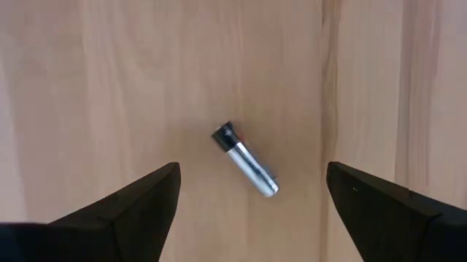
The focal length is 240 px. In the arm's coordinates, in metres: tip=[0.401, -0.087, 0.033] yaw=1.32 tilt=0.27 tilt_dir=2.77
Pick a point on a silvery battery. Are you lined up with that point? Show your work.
Silvery battery: pixel (245, 159)
Where the gripper would land: (251, 163)
Error right in the picture ≈ -0.004 m
Error up in the picture ≈ 0.002 m
Picture right, in the arm's axes = (cos(yaw), sin(yaw)) = (cos(1.32), sin(1.32)) = (0.248, 0.969)
Picture up, in the arm's axes = (-sin(yaw), cos(yaw)) = (-0.969, 0.248)
Move = error right × picture right + error up × picture up = -0.004 × (0.248, 0.969) + 0.002 × (-0.969, 0.248) = (-0.003, -0.003) m
New position = tip + move = (0.401, -0.087) + (-0.003, -0.003) = (0.398, -0.090) m
Length of the move = √((-0.003)² + (-0.003)²) = 0.004 m
Lined up (within 0.02 m)? 0.004 < 0.02, so yes
